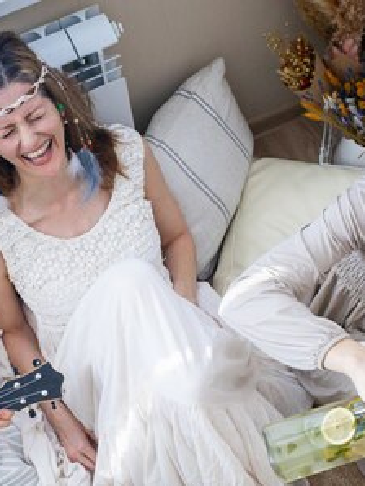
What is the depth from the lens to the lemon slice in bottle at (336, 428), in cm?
183.5
